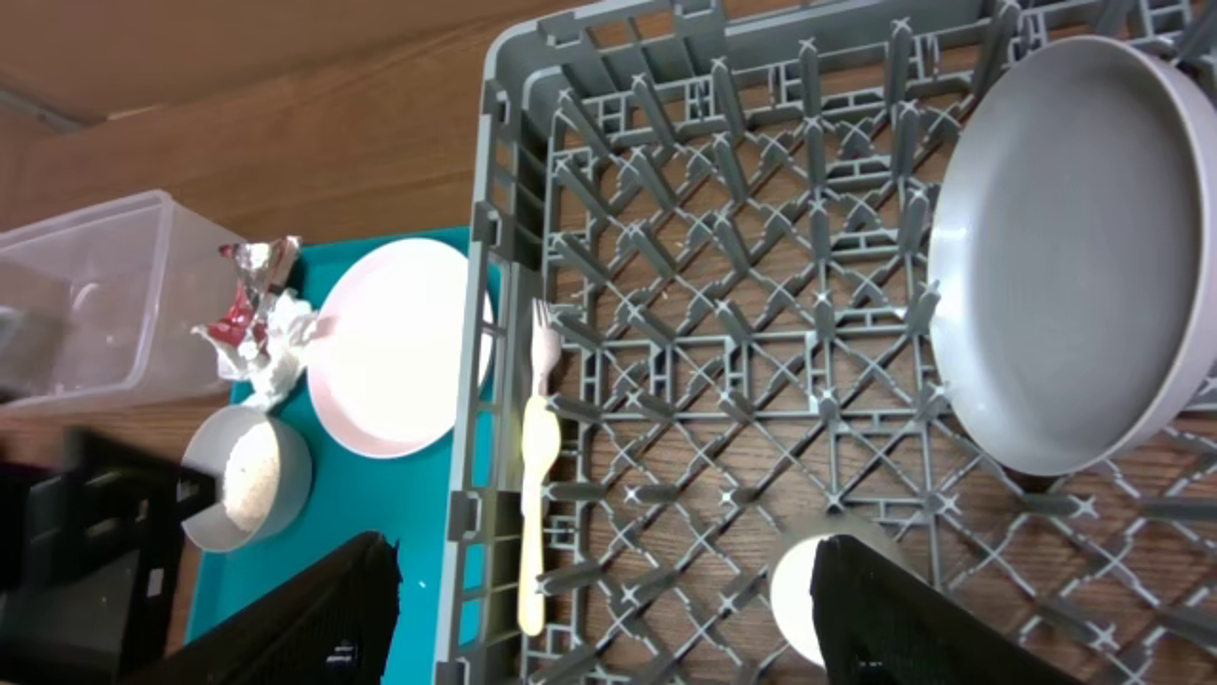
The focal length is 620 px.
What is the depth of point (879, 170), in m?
0.41
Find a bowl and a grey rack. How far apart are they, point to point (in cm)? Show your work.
Bowl: at (1071, 238), depth ≈ 26.5 cm
Grey rack: at (715, 149), depth ≈ 40.6 cm
Gap in the image plane ≈ 15.2 cm
Depth gap = 40.6 − 26.5 = 14.1 cm
Total distance = √(gap in the image plane² + depth gap²) = √(15.2² + 14.1²) = 20.7 cm
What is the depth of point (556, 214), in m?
0.50
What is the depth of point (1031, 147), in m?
0.29
